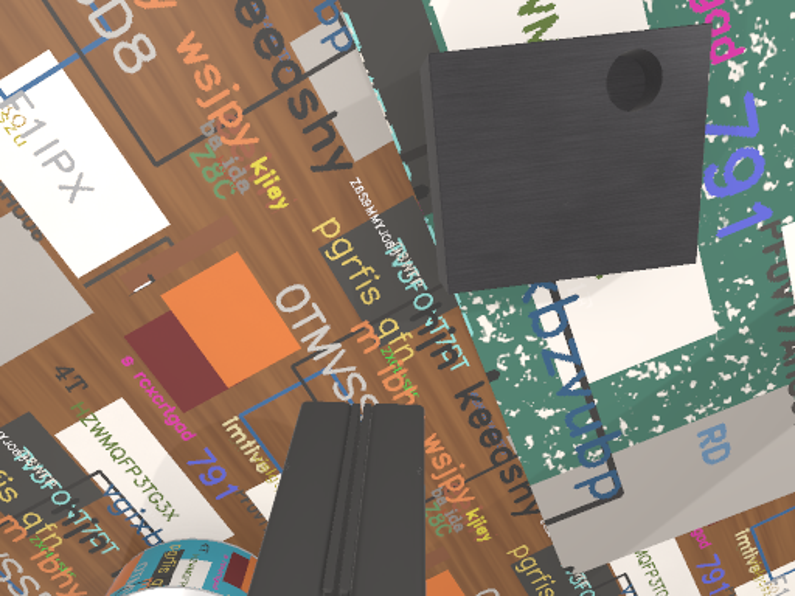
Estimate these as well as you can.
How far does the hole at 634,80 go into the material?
around 10 millimetres
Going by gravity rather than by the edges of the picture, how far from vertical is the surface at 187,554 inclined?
around 0°
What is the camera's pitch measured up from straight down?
around 16°
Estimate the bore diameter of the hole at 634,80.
around 19 millimetres
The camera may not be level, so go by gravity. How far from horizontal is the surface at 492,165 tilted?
around 0°
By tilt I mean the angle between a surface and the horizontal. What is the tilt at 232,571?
around 90°
